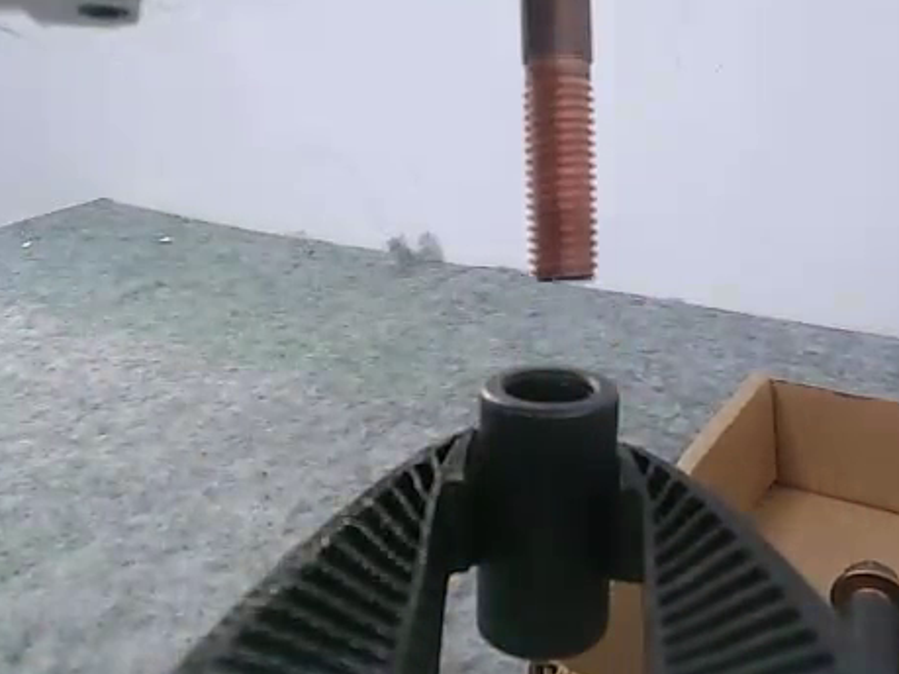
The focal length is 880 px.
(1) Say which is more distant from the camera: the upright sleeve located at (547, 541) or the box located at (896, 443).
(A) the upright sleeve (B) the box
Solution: (B)
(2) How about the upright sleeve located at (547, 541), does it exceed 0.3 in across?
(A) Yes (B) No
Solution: (A)
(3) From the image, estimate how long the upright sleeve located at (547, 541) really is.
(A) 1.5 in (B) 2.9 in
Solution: (A)
